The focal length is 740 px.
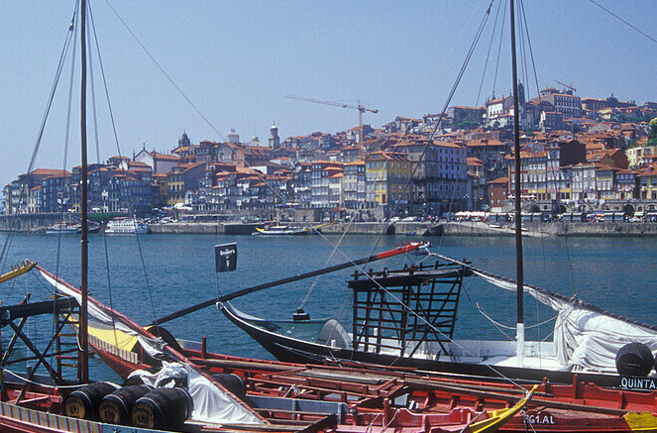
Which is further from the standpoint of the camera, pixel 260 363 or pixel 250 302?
pixel 250 302

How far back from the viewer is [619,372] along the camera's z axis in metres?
13.2

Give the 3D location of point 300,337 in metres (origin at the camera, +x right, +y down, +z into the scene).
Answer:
(-0.89, 3.92, 23.93)

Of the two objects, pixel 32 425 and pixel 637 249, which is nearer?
pixel 32 425

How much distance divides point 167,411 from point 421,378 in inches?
194

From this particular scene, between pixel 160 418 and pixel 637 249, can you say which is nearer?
pixel 160 418

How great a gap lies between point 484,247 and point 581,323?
55.6 metres

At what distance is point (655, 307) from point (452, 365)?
19251mm

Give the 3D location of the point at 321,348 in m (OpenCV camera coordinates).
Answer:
(-0.15, 2.95, 16.50)

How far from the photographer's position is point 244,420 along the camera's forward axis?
11.5m

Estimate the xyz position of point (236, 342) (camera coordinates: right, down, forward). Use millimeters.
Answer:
(-2850, 3911, 22971)

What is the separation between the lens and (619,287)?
121ft

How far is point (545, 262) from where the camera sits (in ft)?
182

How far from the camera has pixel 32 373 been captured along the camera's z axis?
14.2 m

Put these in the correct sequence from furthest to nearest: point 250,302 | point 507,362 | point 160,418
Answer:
point 250,302
point 507,362
point 160,418

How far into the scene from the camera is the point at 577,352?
551 inches

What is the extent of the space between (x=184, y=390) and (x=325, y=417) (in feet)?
8.09

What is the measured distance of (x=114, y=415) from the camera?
38.5 ft

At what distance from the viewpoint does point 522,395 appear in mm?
12155

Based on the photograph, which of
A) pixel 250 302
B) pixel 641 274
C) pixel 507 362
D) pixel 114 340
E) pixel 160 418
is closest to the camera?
pixel 160 418

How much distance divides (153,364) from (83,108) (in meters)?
5.31

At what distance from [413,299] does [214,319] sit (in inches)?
537

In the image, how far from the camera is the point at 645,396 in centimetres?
1208
